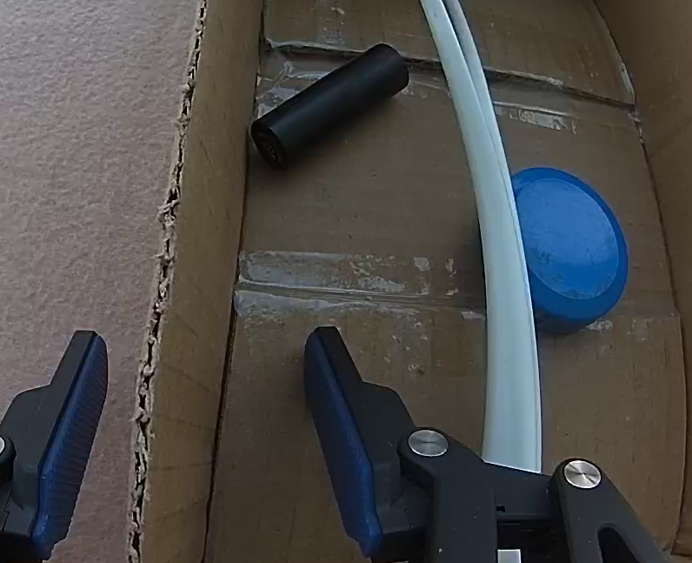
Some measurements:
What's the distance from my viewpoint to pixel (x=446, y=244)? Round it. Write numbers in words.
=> fifteen centimetres
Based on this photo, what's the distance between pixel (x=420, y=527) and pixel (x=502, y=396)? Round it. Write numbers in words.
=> five centimetres
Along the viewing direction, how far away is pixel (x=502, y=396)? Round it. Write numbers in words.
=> twelve centimetres
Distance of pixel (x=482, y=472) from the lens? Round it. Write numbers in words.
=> eight centimetres
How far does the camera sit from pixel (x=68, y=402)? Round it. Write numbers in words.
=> nine centimetres
